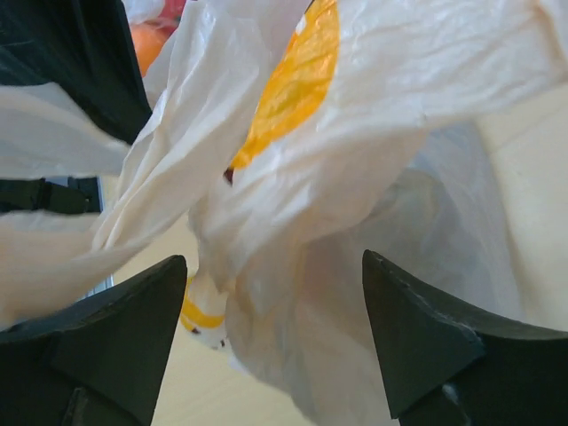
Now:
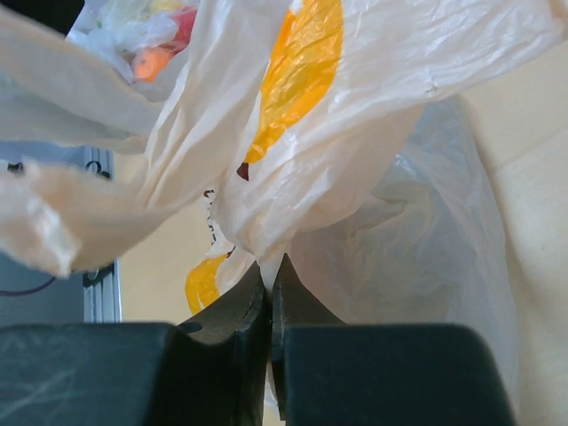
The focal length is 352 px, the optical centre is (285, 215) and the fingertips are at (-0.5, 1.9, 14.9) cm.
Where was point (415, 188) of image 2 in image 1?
[418, 177]
